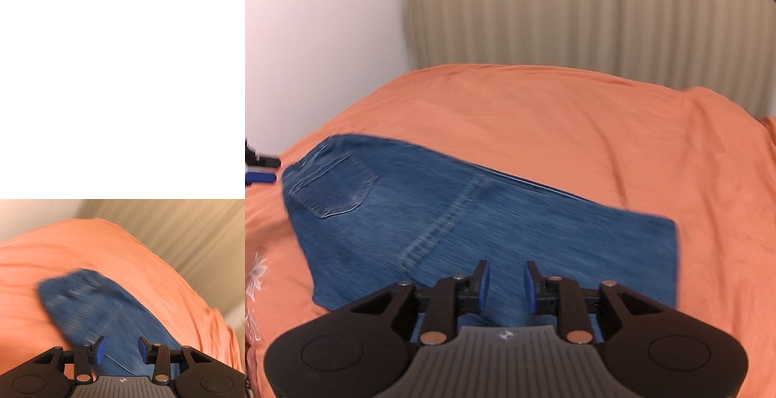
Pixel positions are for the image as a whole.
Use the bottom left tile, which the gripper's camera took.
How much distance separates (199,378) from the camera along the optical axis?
0.052 meters

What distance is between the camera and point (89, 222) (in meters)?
0.574

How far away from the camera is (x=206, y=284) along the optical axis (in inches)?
60.40

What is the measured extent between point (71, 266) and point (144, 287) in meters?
0.274

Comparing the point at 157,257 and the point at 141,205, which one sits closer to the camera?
the point at 157,257

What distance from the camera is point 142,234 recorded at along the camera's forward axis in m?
1.374

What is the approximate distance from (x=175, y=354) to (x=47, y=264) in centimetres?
30.8

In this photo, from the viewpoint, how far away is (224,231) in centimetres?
103.9

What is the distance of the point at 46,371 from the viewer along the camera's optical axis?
0.058m

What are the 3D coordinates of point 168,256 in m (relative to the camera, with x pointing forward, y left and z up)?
(1.455, -0.528, 0.497)

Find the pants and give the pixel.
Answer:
(96, 317)

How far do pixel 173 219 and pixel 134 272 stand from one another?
3.684 ft

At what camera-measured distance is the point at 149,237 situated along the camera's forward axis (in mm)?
1379

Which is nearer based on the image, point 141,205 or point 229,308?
point 141,205

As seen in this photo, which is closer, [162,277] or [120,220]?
[162,277]

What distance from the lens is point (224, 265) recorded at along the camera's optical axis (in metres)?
1.282

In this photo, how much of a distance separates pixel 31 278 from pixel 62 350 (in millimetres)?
217

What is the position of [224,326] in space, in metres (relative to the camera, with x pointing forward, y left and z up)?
(0.827, -0.807, -0.202)
